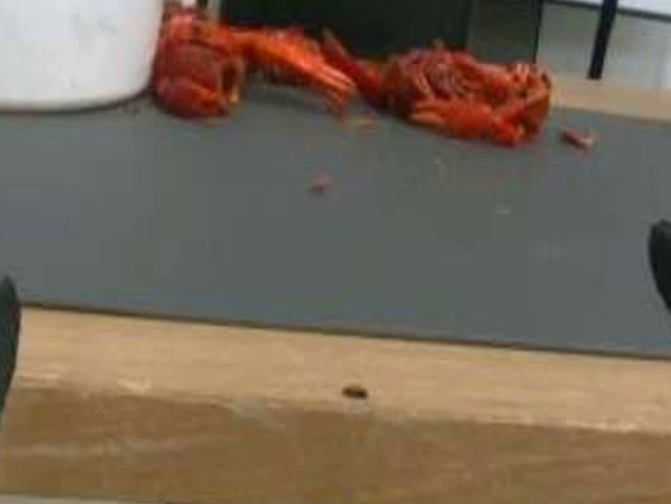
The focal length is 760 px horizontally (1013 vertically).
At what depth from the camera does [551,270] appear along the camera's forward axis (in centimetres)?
27.4

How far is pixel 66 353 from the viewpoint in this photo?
0.172 meters

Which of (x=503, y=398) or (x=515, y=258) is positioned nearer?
(x=503, y=398)

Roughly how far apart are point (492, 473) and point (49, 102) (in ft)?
0.823

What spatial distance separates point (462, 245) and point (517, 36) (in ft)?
8.811

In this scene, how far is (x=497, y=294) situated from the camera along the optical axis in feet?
0.804

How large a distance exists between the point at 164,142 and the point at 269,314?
152 millimetres

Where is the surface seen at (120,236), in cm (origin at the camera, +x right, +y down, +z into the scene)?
(-6.8, -0.4, 23.4)

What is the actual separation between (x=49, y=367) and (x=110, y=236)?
71 millimetres

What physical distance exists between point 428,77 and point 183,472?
0.334 m

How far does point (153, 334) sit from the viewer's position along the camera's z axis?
0.612 feet

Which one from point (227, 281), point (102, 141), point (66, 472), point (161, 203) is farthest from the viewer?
point (102, 141)

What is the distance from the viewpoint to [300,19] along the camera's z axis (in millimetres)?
652

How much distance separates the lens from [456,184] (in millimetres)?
358

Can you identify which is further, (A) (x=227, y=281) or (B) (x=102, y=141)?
(B) (x=102, y=141)

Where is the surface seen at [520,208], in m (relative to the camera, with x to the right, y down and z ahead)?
(0.079, -0.015, 0.338)

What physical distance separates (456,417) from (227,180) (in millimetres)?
151

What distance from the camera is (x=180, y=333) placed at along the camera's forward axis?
0.625ft

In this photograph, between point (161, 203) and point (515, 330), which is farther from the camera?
point (161, 203)

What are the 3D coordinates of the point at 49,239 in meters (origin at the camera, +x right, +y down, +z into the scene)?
(-0.087, -0.003, 0.224)

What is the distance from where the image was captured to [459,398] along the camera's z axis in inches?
7.37

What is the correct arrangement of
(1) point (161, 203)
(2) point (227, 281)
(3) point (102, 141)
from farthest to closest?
(3) point (102, 141) → (1) point (161, 203) → (2) point (227, 281)

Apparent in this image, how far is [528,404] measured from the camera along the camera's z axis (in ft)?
0.630
